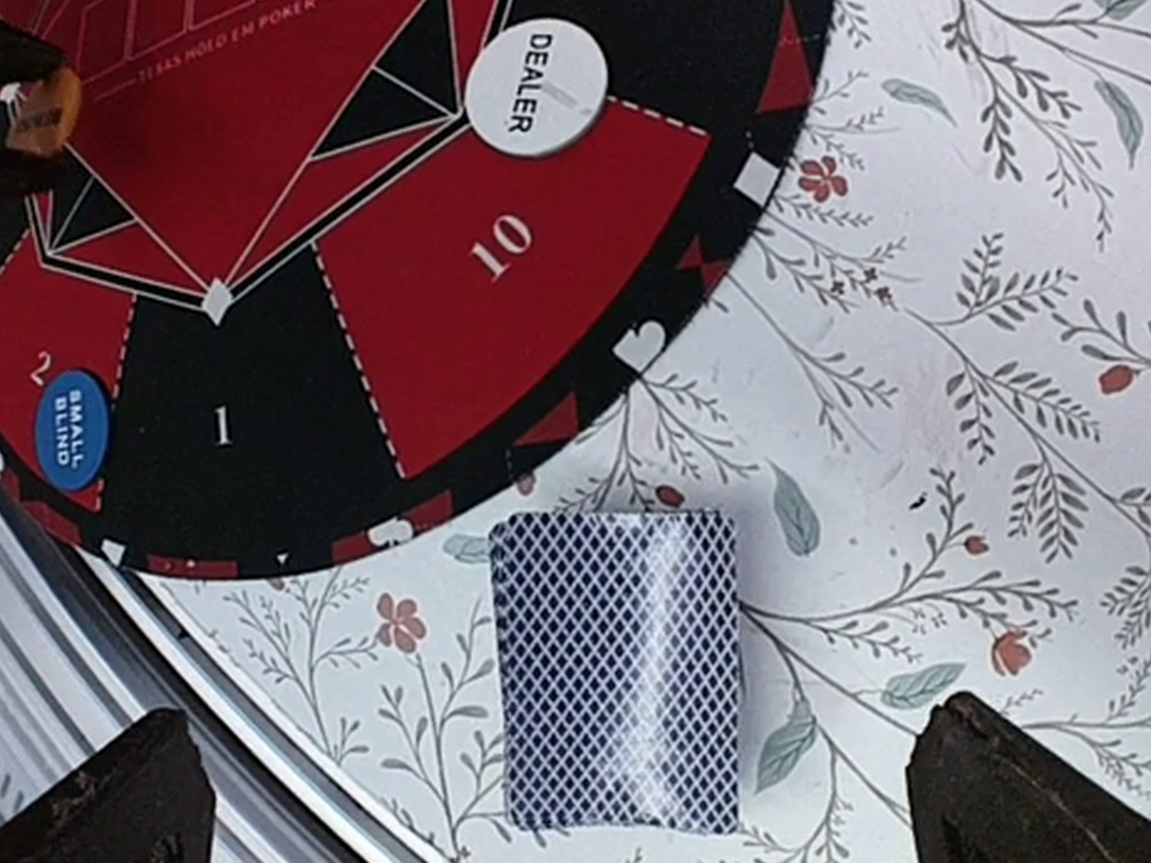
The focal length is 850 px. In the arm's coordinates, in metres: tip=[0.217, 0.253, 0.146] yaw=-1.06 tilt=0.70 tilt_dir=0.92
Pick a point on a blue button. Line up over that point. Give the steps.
Blue button: pixel (75, 410)
Going straight down, the gripper lands at: (702, 624)
Gap right in the picture ~ -0.246 m
Gap up in the picture ~ 0.064 m
Picture right, in the arm's axes = (cos(yaw), sin(yaw)) = (cos(-1.06), sin(-1.06)) = (0.489, -0.872)
Picture up, in the arm's axes = (-sin(yaw), cos(yaw)) = (0.872, 0.489)
Move = gap right * picture right + gap up * picture up = -0.246 * (0.489, -0.872) + 0.064 * (0.872, 0.489) = (-0.064, 0.246) m
Target = tip + move = (0.217, 0.253) + (-0.064, 0.246) = (0.153, 0.499) m
Distance to move = sqrt((-0.064)**2 + 0.246**2) = 0.254 m
Lined up to begin with (within 0.02 m)? 0.254 >= 0.02, so no
